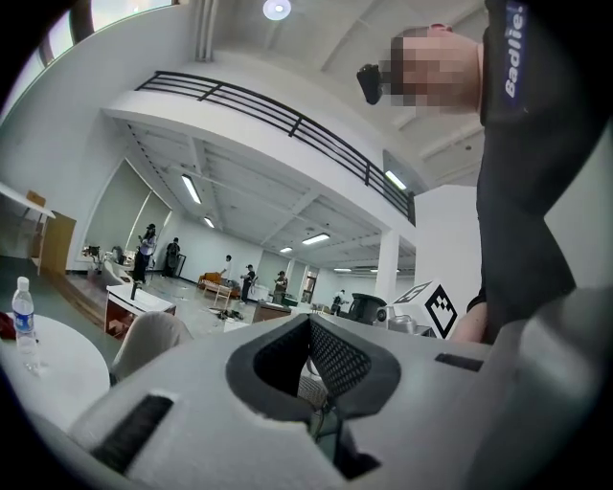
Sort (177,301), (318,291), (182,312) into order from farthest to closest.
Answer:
1. (318,291)
2. (177,301)
3. (182,312)

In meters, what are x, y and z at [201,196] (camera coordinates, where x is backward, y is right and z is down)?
(-3.331, -2.854, -1.323)

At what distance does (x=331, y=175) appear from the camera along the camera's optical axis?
180.7 centimetres

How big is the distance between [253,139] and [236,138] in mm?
196

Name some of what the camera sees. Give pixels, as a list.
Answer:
- black-railed mezzanine (279, 110)

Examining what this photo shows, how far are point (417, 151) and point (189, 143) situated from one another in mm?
5026

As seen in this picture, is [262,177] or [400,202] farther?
[400,202]

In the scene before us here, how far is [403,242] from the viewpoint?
8.452ft

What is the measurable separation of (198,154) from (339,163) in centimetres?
222.3

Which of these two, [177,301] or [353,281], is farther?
[353,281]

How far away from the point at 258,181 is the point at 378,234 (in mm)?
2772

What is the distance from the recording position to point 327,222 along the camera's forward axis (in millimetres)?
3268

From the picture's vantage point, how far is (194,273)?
4430 mm

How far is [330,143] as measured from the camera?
6.921ft

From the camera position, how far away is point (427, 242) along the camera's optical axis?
2.415 metres

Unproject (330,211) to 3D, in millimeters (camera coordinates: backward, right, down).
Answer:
(-2779, 480, -652)

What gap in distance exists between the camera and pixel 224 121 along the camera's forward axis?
1.256 meters

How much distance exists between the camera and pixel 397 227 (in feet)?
7.743
